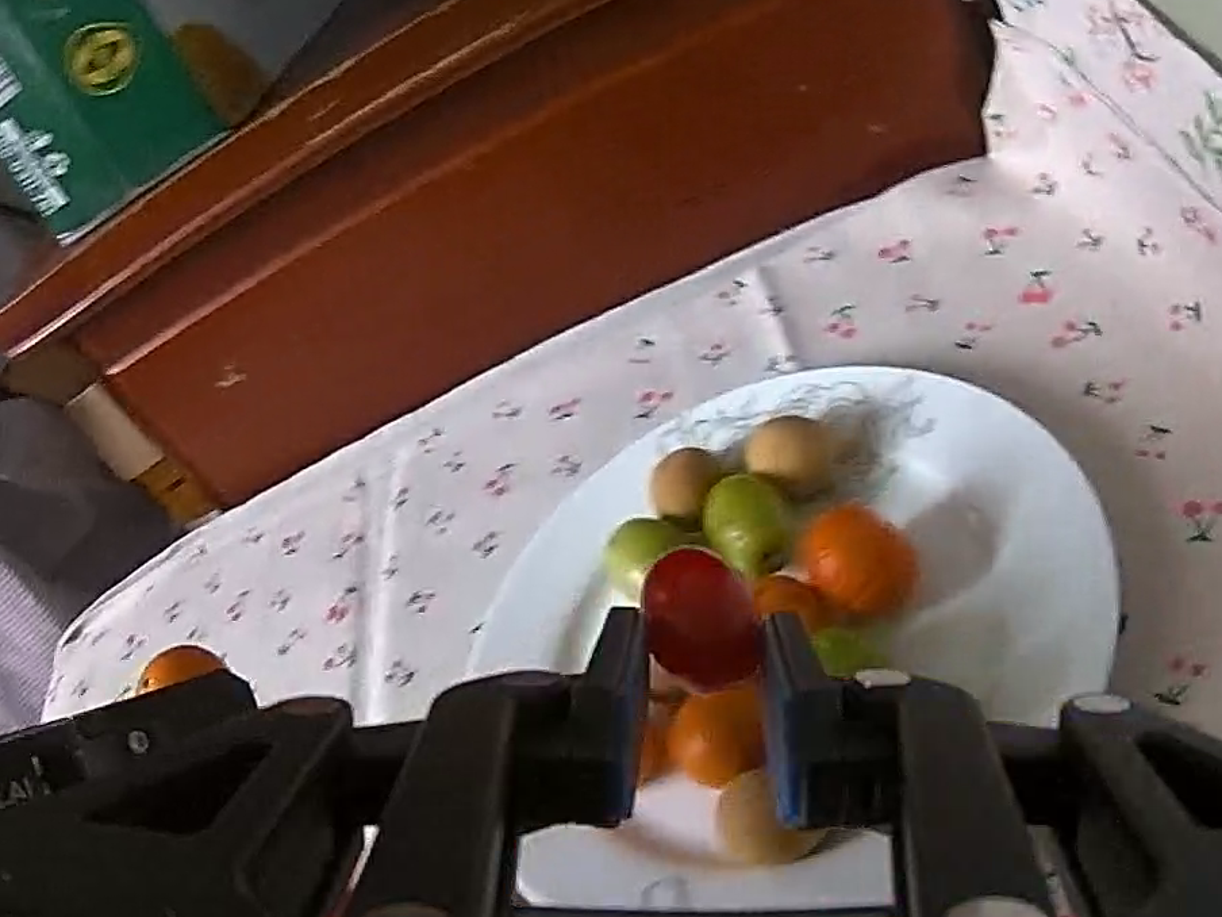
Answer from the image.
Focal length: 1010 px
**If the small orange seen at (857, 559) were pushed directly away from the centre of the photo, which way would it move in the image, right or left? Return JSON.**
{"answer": "right"}

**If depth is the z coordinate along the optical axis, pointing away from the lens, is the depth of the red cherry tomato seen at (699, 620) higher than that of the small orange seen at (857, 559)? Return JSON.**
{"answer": "no"}

